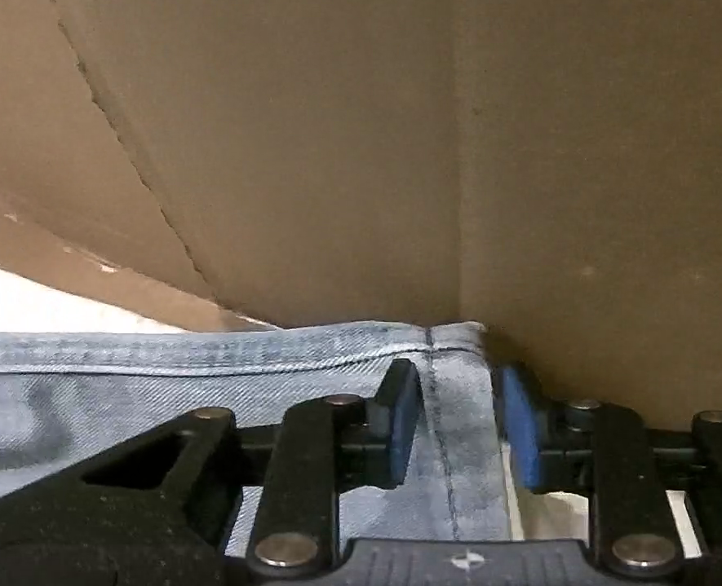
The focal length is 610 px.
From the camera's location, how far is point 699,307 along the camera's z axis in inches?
5.03

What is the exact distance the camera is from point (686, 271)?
12.0 centimetres

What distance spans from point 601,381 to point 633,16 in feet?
0.41

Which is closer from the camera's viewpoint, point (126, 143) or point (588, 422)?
point (588, 422)

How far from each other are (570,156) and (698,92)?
0.03 meters

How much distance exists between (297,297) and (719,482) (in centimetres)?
17.0

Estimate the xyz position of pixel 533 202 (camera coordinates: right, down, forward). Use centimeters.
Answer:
(3.6, -1.9, 12.3)

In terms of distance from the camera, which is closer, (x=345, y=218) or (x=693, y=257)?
(x=693, y=257)

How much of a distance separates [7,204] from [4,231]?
0.055 ft

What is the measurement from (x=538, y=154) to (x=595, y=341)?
0.232 feet

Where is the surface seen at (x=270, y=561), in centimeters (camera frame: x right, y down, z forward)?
(-1.1, 2.9, 6.0)

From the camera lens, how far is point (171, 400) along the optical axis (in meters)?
0.18

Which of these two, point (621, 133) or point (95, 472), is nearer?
point (95, 472)

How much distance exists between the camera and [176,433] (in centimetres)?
8.8

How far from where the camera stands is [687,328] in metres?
0.14

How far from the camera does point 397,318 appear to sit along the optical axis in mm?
195

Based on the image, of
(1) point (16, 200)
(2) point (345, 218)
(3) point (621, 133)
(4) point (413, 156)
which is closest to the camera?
(3) point (621, 133)

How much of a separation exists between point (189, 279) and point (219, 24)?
157mm

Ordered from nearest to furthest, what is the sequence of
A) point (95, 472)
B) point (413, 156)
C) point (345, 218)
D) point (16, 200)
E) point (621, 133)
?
1. point (95, 472)
2. point (621, 133)
3. point (413, 156)
4. point (345, 218)
5. point (16, 200)

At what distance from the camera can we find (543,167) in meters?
0.11

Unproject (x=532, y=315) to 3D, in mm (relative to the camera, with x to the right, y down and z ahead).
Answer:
(46, 7, 161)

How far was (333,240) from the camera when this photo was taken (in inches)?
6.89

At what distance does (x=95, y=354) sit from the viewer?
18.8 cm
